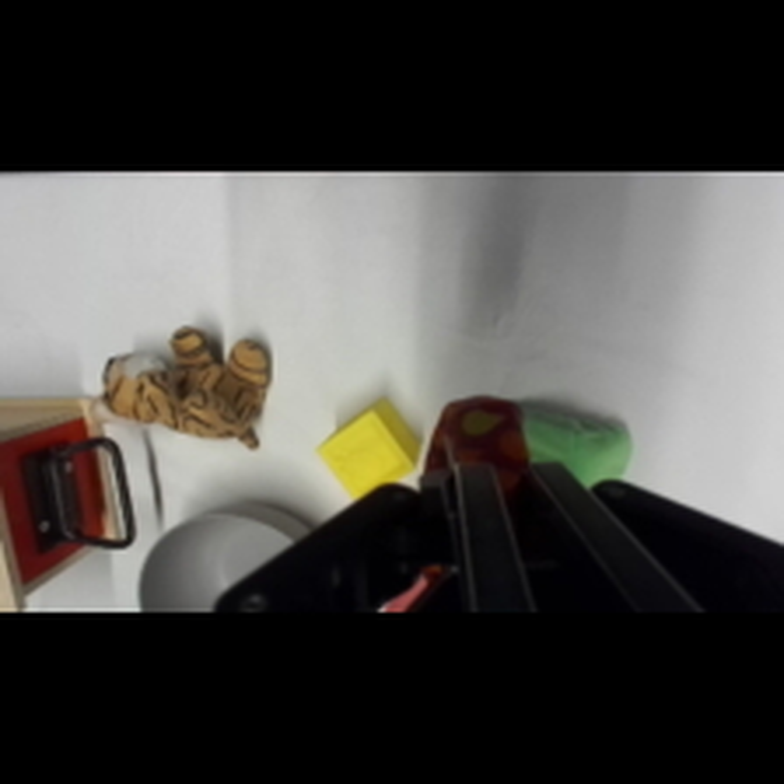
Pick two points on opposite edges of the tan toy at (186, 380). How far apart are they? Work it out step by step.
Physical size ≈ 7.7 cm
Opposite edges: (177, 428), (197, 332)
Size in pixels = √((197 - 177)² + (428 - 332)²) = 98 px
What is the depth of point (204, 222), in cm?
34.9
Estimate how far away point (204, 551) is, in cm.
39.6
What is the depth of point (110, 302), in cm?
37.5
